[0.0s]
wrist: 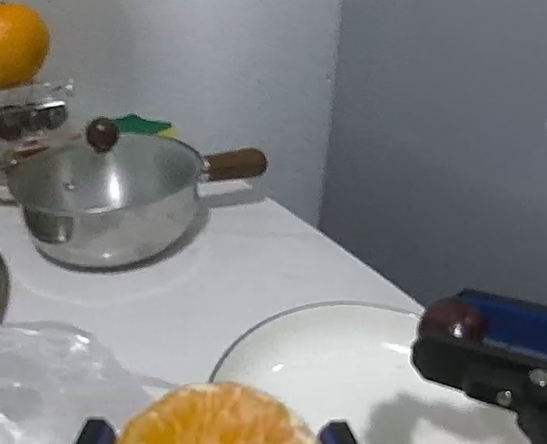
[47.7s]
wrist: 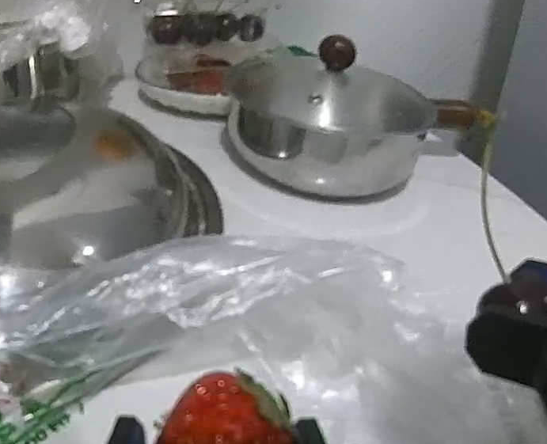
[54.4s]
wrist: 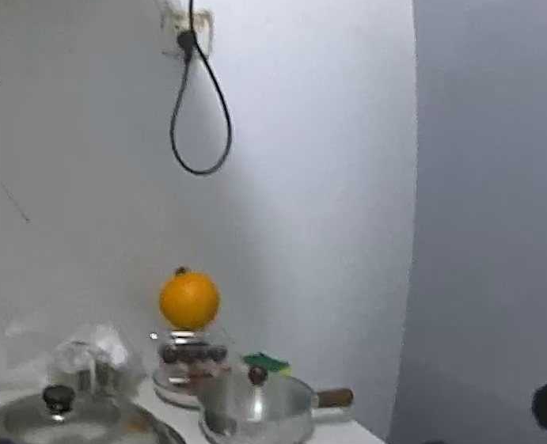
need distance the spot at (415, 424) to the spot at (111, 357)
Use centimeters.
54.7 cm.

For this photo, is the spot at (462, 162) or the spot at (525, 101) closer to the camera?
The spot at (525, 101).

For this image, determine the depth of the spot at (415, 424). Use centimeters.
79.9 cm.

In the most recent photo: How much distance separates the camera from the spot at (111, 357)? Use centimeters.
68.8 cm.

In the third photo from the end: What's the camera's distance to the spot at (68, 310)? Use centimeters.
32.9 cm.

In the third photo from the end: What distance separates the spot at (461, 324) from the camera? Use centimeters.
16.0 cm.

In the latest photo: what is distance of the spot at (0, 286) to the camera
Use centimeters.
72.7 cm.

